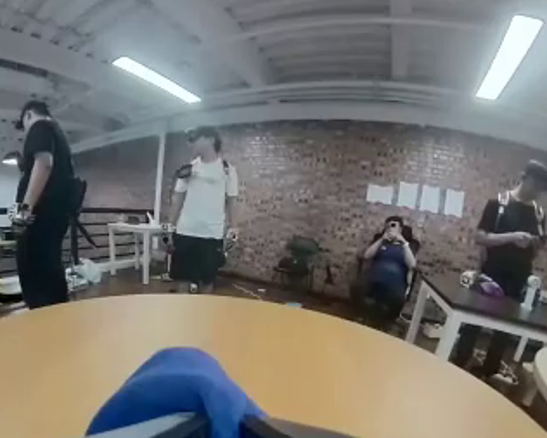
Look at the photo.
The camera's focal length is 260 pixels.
Give the depth of the spot at pixel (328, 189) relative to the camera.
=> Roughly 341 cm.
Give the depth of the spot at pixel (168, 153) relative to the camera.
=> Roughly 427 cm.
Give the depth of the spot at pixel (85, 97) relative to the camera.
=> Roughly 313 cm.
Give the depth of the spot at pixel (437, 219) relative to the camera.
=> Roughly 293 cm.
Give the depth of the spot at pixel (203, 272) relative to the camera.
=> Roughly 197 cm.
Give the depth of the spot at pixel (135, 149) relative to the camera.
=> Roughly 455 cm.
Is the separation between the spot at pixel (322, 341) and the camera under 63 cm? Return a boolean.
=> True
